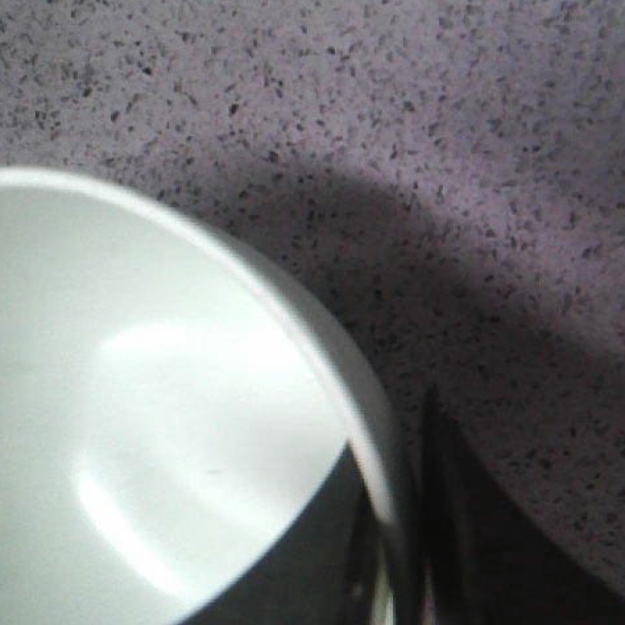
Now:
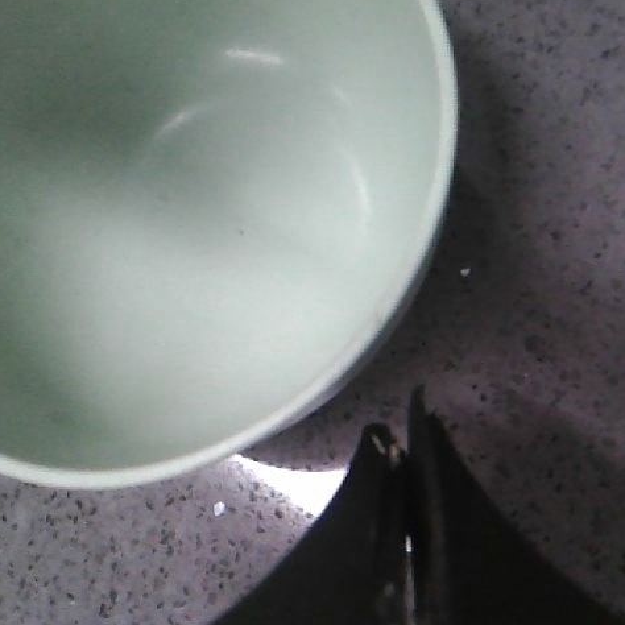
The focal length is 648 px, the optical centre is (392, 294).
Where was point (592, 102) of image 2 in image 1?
[574, 310]
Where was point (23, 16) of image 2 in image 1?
out of view
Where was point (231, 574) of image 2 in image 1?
out of view
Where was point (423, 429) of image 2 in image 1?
on the gripper
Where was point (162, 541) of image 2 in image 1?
out of view
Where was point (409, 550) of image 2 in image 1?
on the gripper
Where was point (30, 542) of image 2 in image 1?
out of view
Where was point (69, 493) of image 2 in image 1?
out of view
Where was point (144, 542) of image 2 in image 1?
out of view
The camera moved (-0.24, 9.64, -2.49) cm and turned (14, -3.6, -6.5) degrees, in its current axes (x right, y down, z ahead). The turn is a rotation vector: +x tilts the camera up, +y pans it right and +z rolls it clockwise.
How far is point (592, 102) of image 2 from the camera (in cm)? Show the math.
Same point in image 1: (574, 310)
Lens distortion: small
Without the rotation = (574, 310) rotated by (-14, 3.6, 6.5) degrees = (615, 499)
Shift in y = 499 - 102 = 397 px
Pixels from centre = 499 - 294 = 205 px
Depth = (focal length * move down - pixels from centre * move ahead) / shift = (648 * 9.64 - 205 * (-2.49)) / 397 = (6246.72 - (-510.45)) / 397 = 6757.17 / 397 = 17.0 cm
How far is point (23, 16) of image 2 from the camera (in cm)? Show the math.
Same point in image 1: out of view, so can't triangulate
Estimated depth ~ 15.7 cm
